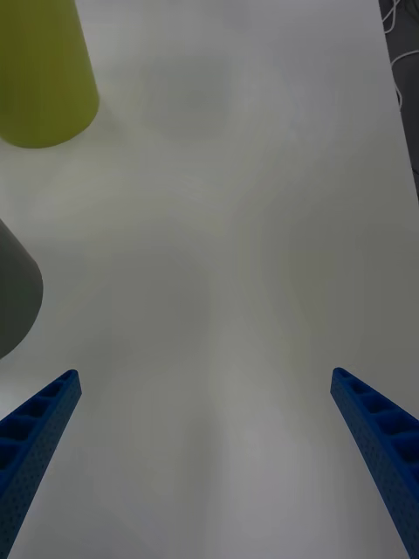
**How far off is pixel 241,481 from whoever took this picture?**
It's roughly 309 millimeters from the lens.

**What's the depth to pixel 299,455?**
That's 315 millimeters.

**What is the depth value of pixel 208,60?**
It's 523 millimeters away.

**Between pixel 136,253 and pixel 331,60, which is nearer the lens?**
That's pixel 136,253.

